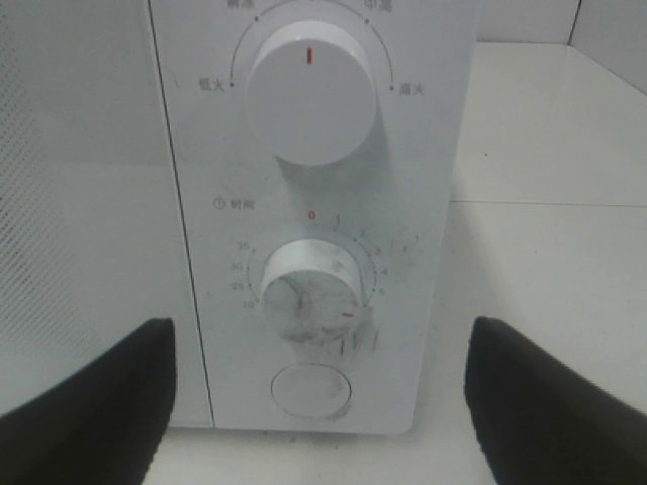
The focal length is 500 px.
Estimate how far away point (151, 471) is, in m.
0.24
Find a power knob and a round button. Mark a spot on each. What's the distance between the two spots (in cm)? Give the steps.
Power knob: pixel (314, 101), depth ≈ 13.9 cm
Round button: pixel (311, 390), depth ≈ 22.5 cm
Gap in the image plane ≈ 10.8 cm
Depth gap = 22.5 − 13.9 = 8.6 cm
Distance = √(gap in the image plane² + depth gap²) = √(10.8² + 8.6²) = 13.8 cm
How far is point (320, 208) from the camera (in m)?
0.17
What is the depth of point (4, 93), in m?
0.16
